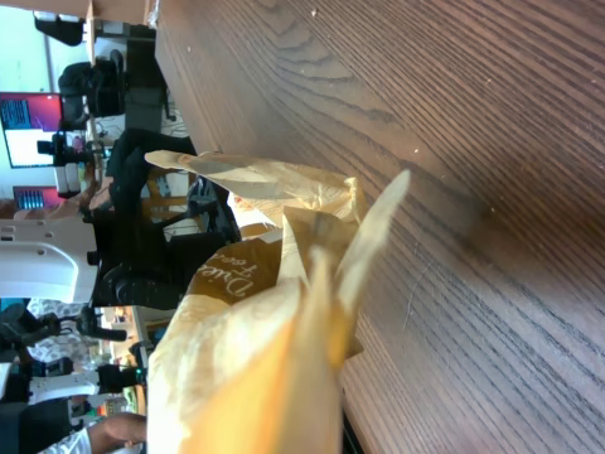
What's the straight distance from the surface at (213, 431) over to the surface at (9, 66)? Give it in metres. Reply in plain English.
Approximately 4.194 metres.

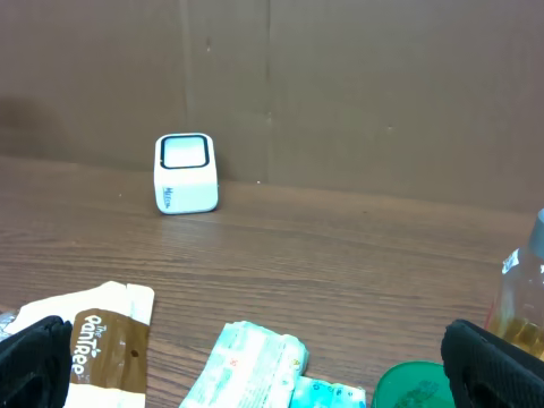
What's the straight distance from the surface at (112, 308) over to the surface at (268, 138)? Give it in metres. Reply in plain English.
Approximately 0.382 metres.

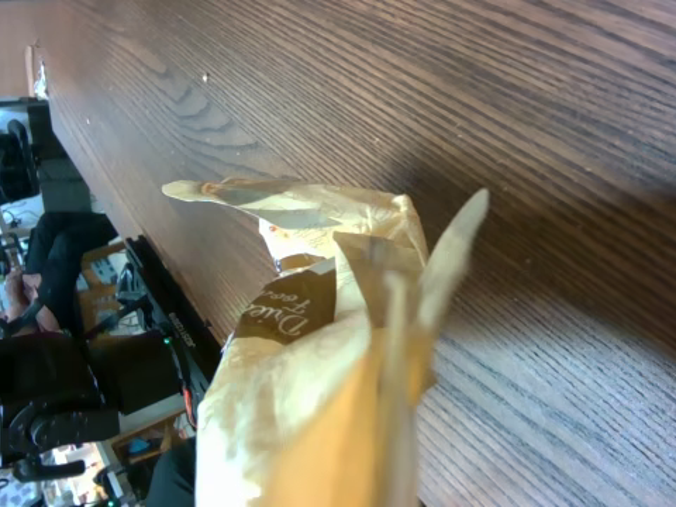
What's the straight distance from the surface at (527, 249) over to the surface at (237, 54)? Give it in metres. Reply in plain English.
Approximately 0.209 metres.

